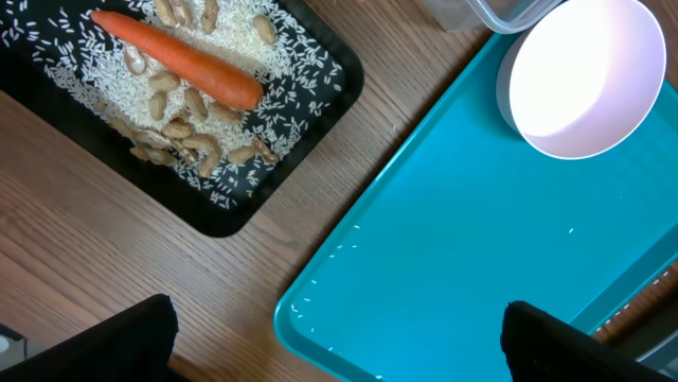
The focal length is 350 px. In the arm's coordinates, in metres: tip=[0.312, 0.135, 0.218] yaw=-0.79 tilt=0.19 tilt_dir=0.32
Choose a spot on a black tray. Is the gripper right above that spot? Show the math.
Black tray: pixel (27, 85)
Going straight down, the gripper lands at: (318, 157)
Offset right in the picture ≈ -0.223 m
Offset up in the picture ≈ 0.060 m
Picture right, in the arm's axes = (cos(yaw), sin(yaw)) = (cos(-0.79), sin(-0.79)) = (0.704, -0.710)
Picture up, in the arm's axes = (-sin(yaw), cos(yaw)) = (0.710, 0.704)
Move = offset right × picture right + offset up × picture up = -0.223 × (0.704, -0.710) + 0.060 × (0.710, 0.704) = (-0.114, 0.201) m
Target = tip + move = (0.312, 0.135) + (-0.114, 0.201) = (0.198, 0.336) m
Distance to move = √((-0.114)² + 0.201²) = 0.231 m
Lined up (within 0.02 m)? 0.231 ≥ 0.02, so no
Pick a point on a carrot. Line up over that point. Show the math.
Carrot: pixel (231, 86)
Going straight down, the gripper lands at: (318, 157)
Offset right in the picture ≈ -0.067 m
Offset up in the picture ≈ 0.061 m
Picture right, in the arm's axes = (cos(yaw), sin(yaw)) = (cos(-0.79), sin(-0.79)) = (0.704, -0.710)
Picture up, in the arm's axes = (-sin(yaw), cos(yaw)) = (0.710, 0.704)
Move = offset right × picture right + offset up × picture up = -0.067 × (0.704, -0.710) + 0.061 × (0.710, 0.704) = (-0.004, 0.091) m
Target = tip + move = (0.312, 0.135) + (-0.004, 0.091) = (0.308, 0.226) m
Distance to move = √((-0.004)² + 0.091²) = 0.091 m
Lined up to begin with (within 0.02 m)? 0.091 ≥ 0.02, so no
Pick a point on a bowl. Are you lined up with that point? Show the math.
Bowl: pixel (583, 69)
Going straight down, the gripper lands at: (318, 157)
Offset right in the picture ≈ 0.222 m
Offset up in the picture ≈ 0.078 m
Picture right, in the arm's axes = (cos(yaw), sin(yaw)) = (cos(-0.79), sin(-0.79)) = (0.704, -0.710)
Picture up, in the arm's axes = (-sin(yaw), cos(yaw)) = (0.710, 0.704)
Move = offset right × picture right + offset up × picture up = 0.222 × (0.704, -0.710) + 0.078 × (0.710, 0.704) = (0.212, -0.103) m
Target = tip + move = (0.312, 0.135) + (0.212, -0.103) = (0.524, 0.032) m
Distance to move = √(0.212² + (-0.103)²) = 0.236 m
Lined up (within 0.02 m)? 0.236 ≥ 0.02, so no
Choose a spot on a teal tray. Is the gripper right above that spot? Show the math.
Teal tray: pixel (488, 224)
Going straight down, the gripper lands at: (318, 157)
Offset right in the picture ≈ 0.166 m
Offset up in the picture ≈ -0.066 m
Picture right, in the arm's axes = (cos(yaw), sin(yaw)) = (cos(-0.79), sin(-0.79)) = (0.704, -0.710)
Picture up, in the arm's axes = (-sin(yaw), cos(yaw)) = (0.710, 0.704)
Move = offset right × picture right + offset up × picture up = 0.166 × (0.704, -0.710) + (-0.066) × (0.710, 0.704) = (0.070, -0.164) m
Target = tip + move = (0.312, 0.135) + (0.070, -0.164) = (0.382, -0.029) m
Distance to move = √(0.070² + (-0.164)²) = 0.178 m
Lined up (within 0.02 m)? 0.178 ≥ 0.02, so no
